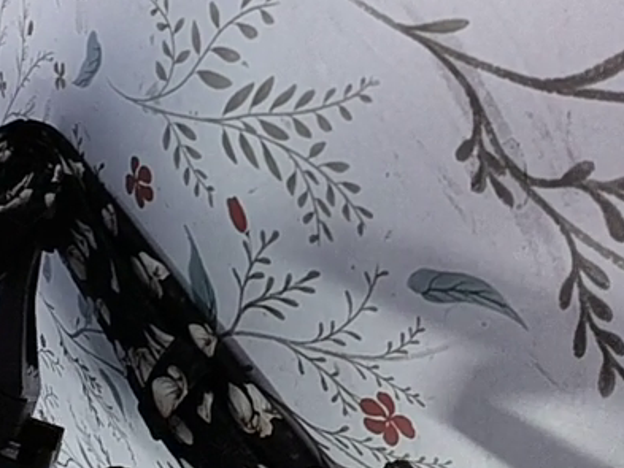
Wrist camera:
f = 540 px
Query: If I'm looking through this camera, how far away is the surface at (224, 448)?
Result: It's roughly 155 mm from the lens.
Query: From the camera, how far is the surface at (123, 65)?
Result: Around 158 mm.
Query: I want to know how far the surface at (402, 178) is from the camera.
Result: 102 mm, roughly.
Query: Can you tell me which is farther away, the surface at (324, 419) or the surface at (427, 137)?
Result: The surface at (324, 419) is farther.
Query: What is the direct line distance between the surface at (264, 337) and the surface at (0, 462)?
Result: About 107 mm, straight-line.
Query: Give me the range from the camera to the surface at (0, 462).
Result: Roughly 154 mm from the viewpoint.
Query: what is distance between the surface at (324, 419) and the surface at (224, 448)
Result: Best guess: 40 mm.
